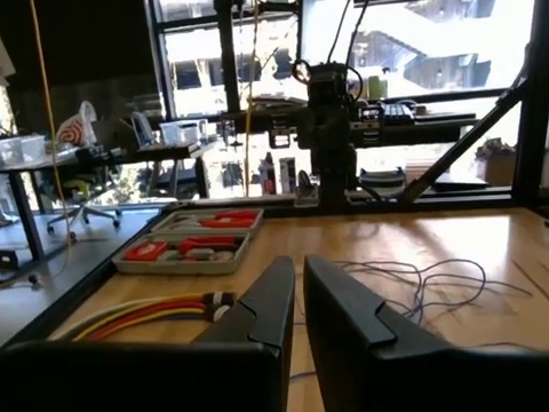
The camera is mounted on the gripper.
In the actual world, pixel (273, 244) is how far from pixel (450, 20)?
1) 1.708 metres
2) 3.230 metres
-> 2) 3.230 metres
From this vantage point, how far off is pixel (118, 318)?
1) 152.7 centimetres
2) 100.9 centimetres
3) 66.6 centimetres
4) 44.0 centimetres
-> 4) 44.0 centimetres
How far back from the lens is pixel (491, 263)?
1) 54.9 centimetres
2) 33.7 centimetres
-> 1) 54.9 centimetres
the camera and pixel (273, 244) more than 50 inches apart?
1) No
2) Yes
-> 1) No
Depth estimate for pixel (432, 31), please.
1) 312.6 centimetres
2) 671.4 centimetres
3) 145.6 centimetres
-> 1) 312.6 centimetres
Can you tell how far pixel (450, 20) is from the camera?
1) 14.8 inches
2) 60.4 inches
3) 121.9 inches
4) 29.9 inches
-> 3) 121.9 inches
